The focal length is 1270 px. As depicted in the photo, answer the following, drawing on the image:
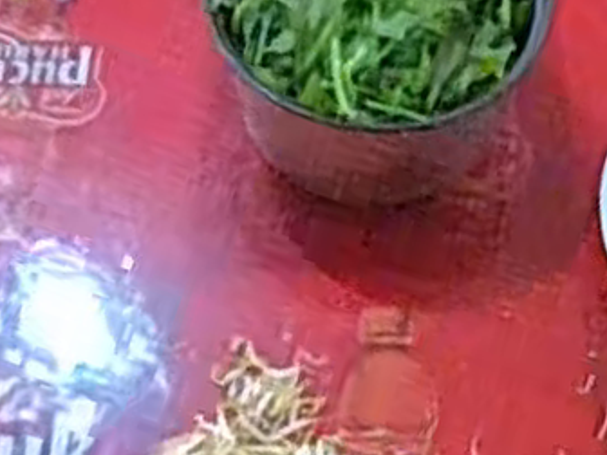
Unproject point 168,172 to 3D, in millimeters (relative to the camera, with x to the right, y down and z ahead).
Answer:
(-76, -31, 728)

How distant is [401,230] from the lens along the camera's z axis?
0.71 meters

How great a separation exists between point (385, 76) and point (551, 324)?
0.17m

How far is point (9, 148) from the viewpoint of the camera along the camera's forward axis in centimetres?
74.2

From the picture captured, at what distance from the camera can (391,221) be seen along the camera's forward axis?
0.71m

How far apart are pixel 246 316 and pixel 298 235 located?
5.8 centimetres

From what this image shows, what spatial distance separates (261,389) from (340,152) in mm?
149

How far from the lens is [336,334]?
68.4 cm

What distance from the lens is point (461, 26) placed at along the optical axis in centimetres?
66.4

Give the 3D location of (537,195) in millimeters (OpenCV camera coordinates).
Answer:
(134, -18, 717)

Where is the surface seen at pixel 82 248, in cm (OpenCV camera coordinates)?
(-12.1, 1.2, 71.0)

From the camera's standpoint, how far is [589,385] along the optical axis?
668 mm

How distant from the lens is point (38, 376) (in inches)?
26.70

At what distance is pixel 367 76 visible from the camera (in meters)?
0.64

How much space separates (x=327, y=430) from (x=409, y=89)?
7.09 inches

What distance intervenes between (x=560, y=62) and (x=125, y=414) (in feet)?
1.08

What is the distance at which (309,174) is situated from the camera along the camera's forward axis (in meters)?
0.73

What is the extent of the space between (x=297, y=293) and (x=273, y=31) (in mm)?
142
